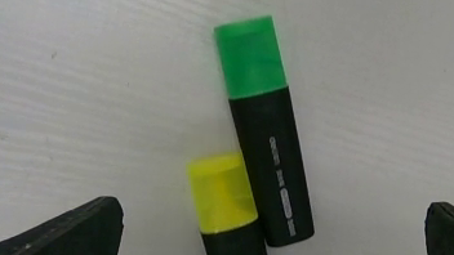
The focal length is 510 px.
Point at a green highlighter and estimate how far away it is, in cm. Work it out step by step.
Location: (246, 44)
Opposite edges: (241, 22), (294, 242)
Span in pixels = sqrt((294 - 241)^2 + (242 - 22)^2) = 226 px
Real span ≈ 10.2 cm
Depth = focal length * real span / span in pixels = 510 * 10.2 / 226 = 23.0 cm
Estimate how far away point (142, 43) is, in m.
0.22
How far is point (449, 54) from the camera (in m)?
0.25
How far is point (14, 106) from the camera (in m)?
0.21
